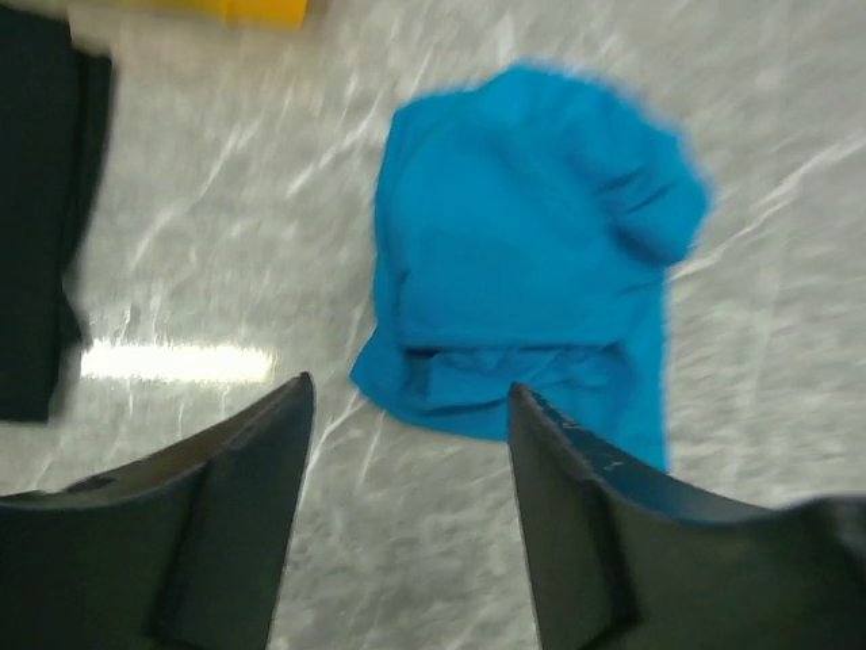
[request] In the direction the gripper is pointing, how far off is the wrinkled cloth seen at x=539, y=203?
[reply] 18.6 cm
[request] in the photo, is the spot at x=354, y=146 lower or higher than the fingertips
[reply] higher
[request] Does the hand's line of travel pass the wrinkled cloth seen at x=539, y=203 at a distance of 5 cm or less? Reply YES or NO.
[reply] NO
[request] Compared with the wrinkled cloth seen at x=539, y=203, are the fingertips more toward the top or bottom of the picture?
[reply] bottom
